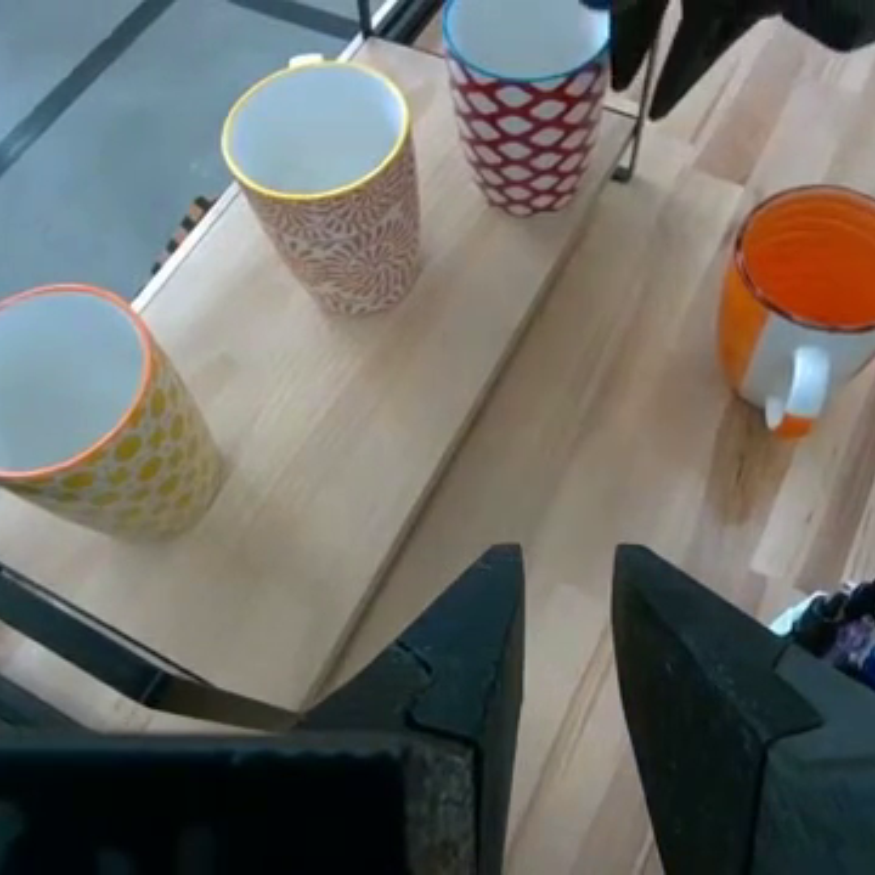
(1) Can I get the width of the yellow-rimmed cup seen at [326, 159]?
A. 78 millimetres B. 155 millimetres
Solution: A
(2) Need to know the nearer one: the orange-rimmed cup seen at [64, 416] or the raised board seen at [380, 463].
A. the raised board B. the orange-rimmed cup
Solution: B
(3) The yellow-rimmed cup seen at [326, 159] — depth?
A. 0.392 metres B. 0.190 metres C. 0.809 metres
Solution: A
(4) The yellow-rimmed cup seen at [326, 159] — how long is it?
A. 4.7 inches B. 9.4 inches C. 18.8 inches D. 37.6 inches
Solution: A
